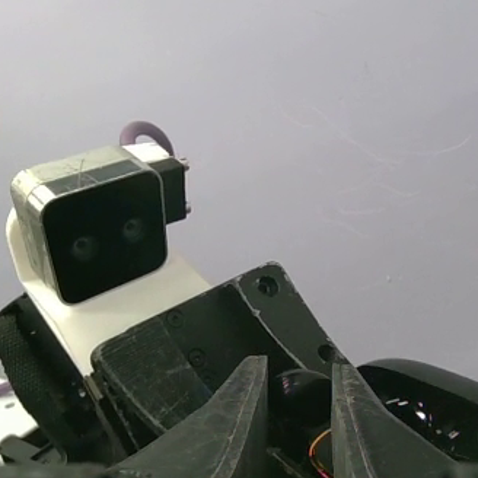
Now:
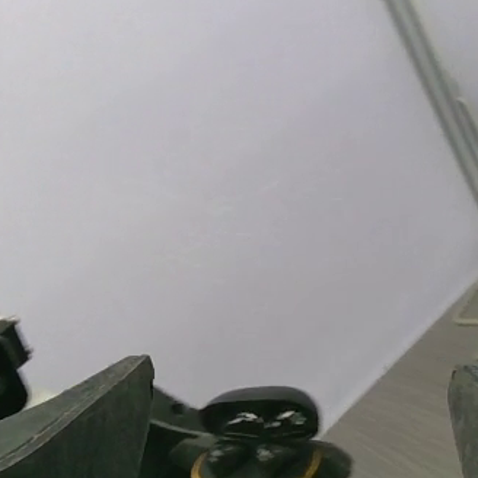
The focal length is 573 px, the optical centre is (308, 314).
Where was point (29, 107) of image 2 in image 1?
[231, 2]
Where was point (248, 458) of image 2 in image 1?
moved
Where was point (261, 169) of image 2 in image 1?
[444, 130]
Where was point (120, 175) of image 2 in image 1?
[297, 95]
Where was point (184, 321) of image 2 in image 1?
[315, 264]
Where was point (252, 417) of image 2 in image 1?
moved
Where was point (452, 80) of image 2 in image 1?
out of view
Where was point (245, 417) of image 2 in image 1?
moved
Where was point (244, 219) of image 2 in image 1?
[409, 177]
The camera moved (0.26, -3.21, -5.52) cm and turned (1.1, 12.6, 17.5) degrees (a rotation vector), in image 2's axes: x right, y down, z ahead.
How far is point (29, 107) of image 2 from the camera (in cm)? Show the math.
Match in image 1: (231, 2)
Lens distortion: small
Corrected for the turn = (231, 2) rotated by (-1.1, -12.6, -17.5) degrees = (3, 53)
Parallax in y = 53 - 107 = -54 px
Pixels from centre = 53 - 314 = -261 px
Depth = (focal length * move down - pixels from centre * move ahead) / parallax = (573 * (-3.21) - (-261) * (-5.52)) / (-54) = (-1839.33 - 1440.72) / (-54) = -3280.05 / (-54) = 60.7 cm
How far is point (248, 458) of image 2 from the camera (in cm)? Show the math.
Match in image 1: it moved, so can't triangulate
Depth by eye ≈ 21.9 cm
